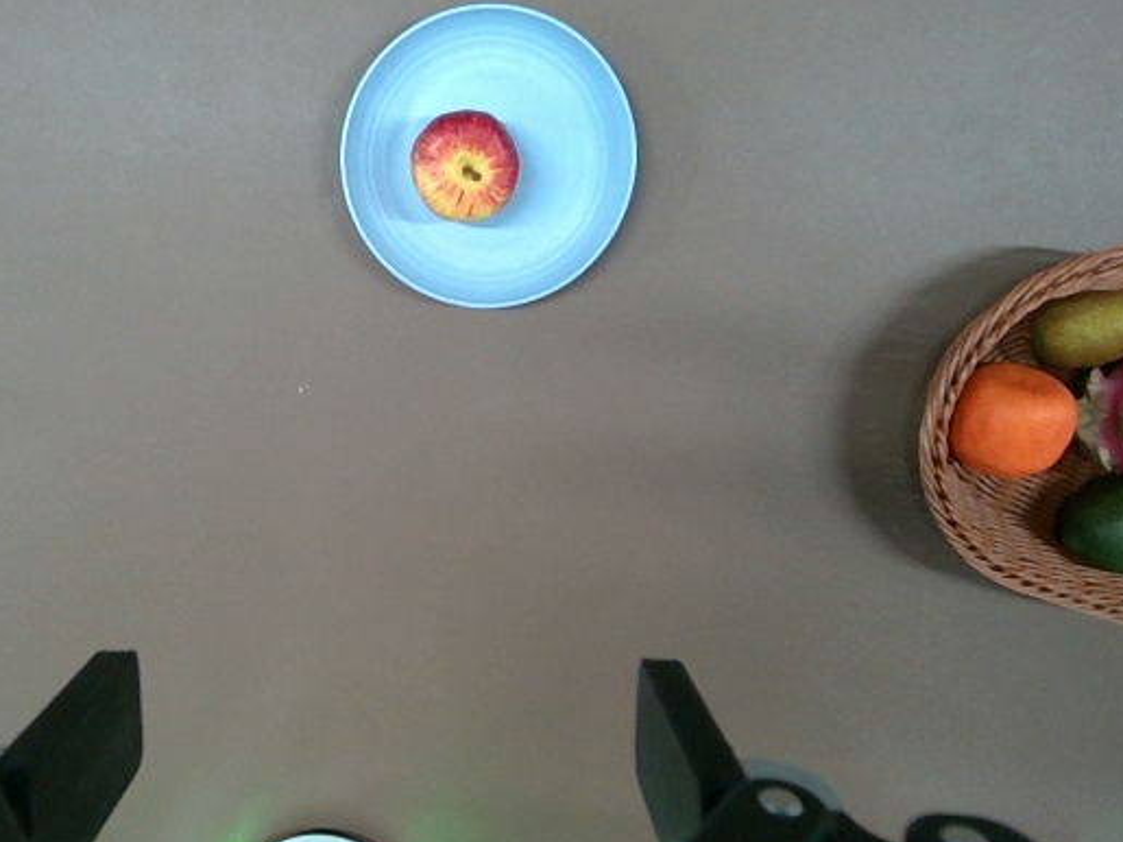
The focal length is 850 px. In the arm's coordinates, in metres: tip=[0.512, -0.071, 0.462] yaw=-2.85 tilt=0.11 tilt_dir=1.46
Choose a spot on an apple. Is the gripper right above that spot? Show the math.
Apple: pixel (463, 151)
Spot straight below the gripper: (455, 355)
Error right in the picture ≈ 0.010 m
Error up in the picture ≈ 0.139 m
Picture right, in the arm's axes = (cos(yaw), sin(yaw)) = (cos(-2.85), sin(-2.85)) = (-0.958, -0.287)
Picture up, in the arm's axes = (-sin(yaw), cos(yaw)) = (0.287, -0.958)
Move = error right × picture right + error up × picture up = 0.010 × (-0.958, -0.287) + 0.139 × (0.287, -0.958) = (0.030, -0.136) m
New position = tip + move = (0.512, -0.071) + (0.030, -0.136) = (0.542, -0.207) m
Length of the move = √(0.030² + (-0.136)²) = 0.139 m
Lined up (within 0.02 m)? 0.139 ≥ 0.02, so no
